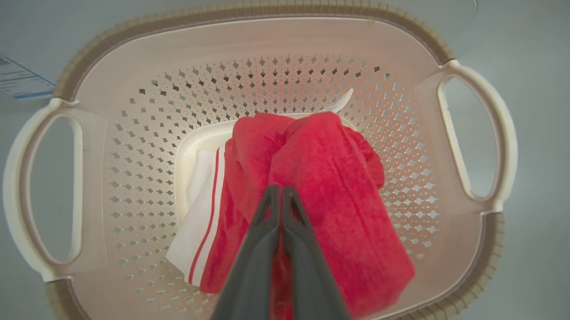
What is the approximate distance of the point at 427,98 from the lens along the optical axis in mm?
157

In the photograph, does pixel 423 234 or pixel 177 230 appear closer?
pixel 423 234

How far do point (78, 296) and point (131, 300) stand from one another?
0.117 ft

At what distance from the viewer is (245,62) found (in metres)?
0.200

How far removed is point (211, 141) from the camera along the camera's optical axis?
0.253 m

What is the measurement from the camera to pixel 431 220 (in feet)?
0.523

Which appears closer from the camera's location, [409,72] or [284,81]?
[409,72]

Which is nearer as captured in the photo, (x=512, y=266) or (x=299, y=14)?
(x=299, y=14)

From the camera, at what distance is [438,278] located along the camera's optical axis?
13.3 cm

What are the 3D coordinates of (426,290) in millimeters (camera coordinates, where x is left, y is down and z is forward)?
(-86, 81, 130)

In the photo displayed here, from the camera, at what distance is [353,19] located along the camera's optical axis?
6.47 inches

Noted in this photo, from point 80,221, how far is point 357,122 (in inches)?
9.81

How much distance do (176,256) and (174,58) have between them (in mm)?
176

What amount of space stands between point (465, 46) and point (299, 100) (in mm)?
309

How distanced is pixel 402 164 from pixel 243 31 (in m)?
0.172

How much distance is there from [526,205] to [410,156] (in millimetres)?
262

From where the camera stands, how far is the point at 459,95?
31.2 cm

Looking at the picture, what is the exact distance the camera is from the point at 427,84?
15.5 centimetres

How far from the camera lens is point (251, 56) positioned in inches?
7.69

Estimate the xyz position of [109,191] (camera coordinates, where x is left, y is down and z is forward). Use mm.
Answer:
(144, 28, 177)

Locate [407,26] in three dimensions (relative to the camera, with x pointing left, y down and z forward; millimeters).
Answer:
(-88, -95, 154)
